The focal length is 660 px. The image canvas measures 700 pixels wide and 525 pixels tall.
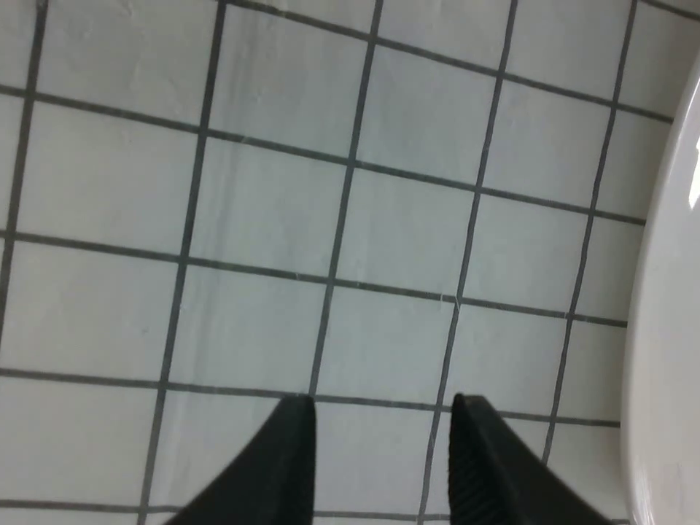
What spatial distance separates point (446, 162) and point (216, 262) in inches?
3.35

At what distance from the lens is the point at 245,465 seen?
3.46 inches

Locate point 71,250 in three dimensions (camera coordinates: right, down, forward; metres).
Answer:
(-0.081, -0.003, 0.194)

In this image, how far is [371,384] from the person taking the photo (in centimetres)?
22.7

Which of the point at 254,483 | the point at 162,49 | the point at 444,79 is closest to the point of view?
the point at 254,483

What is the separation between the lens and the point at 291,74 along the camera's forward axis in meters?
0.208

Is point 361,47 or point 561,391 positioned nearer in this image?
point 361,47

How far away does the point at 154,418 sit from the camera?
0.206 meters

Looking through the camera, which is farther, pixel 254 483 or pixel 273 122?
pixel 273 122

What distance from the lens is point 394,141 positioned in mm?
221

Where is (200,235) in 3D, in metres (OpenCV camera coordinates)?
(-0.046, -0.008, 0.205)

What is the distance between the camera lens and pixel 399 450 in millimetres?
232

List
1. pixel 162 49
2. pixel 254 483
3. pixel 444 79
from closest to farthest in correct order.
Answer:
1. pixel 254 483
2. pixel 162 49
3. pixel 444 79

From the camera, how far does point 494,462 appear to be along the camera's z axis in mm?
90

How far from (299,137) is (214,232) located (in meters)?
0.040

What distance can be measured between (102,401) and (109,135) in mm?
80

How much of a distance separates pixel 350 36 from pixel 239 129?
0.155 ft

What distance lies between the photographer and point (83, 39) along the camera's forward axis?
19.0 centimetres

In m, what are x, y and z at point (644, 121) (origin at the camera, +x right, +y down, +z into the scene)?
(0.112, -0.053, 0.250)

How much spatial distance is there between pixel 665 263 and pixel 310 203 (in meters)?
0.133

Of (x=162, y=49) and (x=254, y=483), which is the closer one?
(x=254, y=483)

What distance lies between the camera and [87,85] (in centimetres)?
19.2
